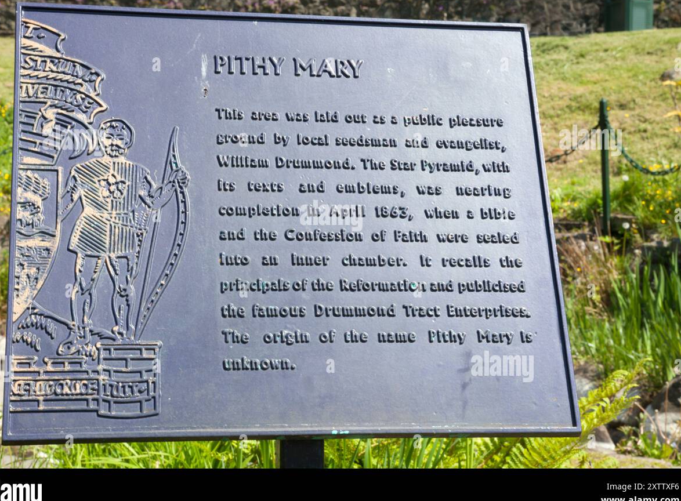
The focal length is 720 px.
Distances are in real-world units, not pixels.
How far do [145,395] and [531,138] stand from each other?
1.75 metres

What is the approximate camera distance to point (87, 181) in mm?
2545

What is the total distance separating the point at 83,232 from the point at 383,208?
1.07 m

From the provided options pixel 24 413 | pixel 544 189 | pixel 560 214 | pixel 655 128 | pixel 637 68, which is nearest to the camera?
pixel 24 413

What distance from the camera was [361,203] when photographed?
2683 millimetres

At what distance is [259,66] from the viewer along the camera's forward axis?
2.80 meters

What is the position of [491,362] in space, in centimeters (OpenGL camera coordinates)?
(53, -39, -256)

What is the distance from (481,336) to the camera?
259 centimetres

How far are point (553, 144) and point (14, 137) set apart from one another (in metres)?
7.97

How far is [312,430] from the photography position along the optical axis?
2.42 m

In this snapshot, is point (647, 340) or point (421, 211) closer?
point (421, 211)

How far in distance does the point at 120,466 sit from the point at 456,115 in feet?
6.66

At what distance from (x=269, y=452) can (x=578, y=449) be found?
1271 millimetres

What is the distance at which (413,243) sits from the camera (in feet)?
8.76

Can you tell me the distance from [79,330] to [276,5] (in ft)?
37.0

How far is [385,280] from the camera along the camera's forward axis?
2609 millimetres

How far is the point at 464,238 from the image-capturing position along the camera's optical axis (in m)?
2.71

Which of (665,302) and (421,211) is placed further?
(665,302)

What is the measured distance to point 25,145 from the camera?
8.35 feet

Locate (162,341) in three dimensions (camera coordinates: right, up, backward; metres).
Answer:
(-0.60, -0.31, -2.44)

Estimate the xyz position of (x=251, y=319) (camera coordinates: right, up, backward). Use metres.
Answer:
(-0.31, -0.24, -2.51)

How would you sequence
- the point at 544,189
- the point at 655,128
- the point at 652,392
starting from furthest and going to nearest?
the point at 655,128
the point at 652,392
the point at 544,189
